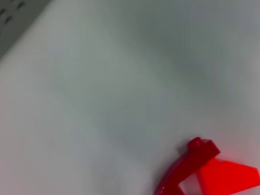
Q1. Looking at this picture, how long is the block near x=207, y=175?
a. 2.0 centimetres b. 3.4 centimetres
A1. b. 3.4 centimetres

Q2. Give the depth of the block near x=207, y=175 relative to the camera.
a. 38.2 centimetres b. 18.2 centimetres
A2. b. 18.2 centimetres

